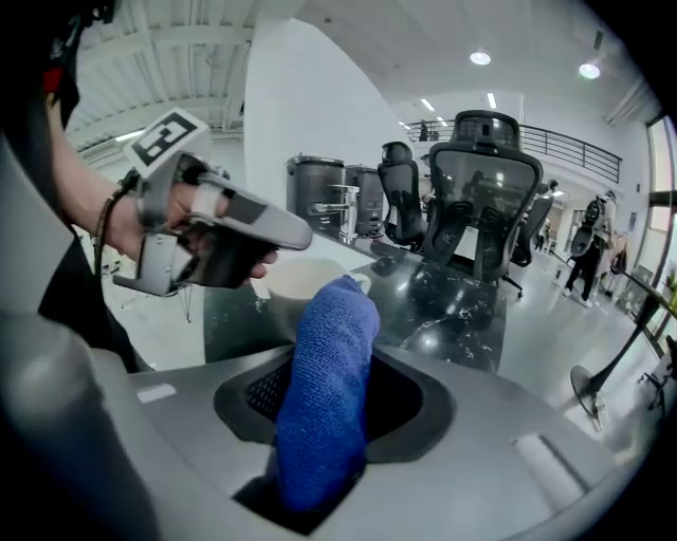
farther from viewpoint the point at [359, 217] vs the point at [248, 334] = point at [359, 217]
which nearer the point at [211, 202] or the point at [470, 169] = point at [211, 202]
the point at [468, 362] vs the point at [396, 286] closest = point at [468, 362]
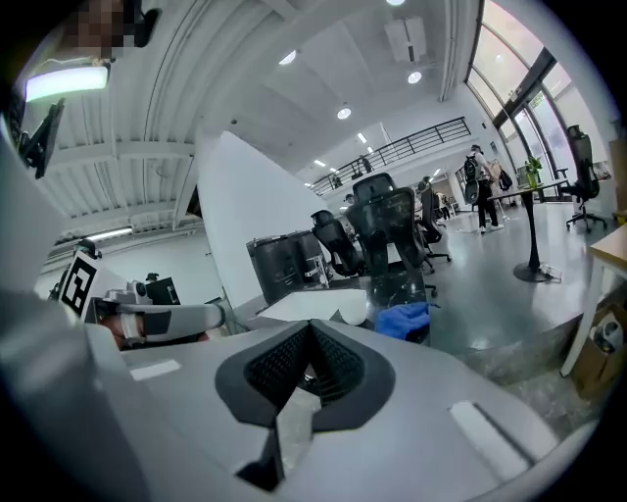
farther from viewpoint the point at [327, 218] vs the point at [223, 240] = point at [327, 218]
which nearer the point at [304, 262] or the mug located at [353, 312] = mug located at [353, 312]
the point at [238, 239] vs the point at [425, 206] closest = point at [238, 239]
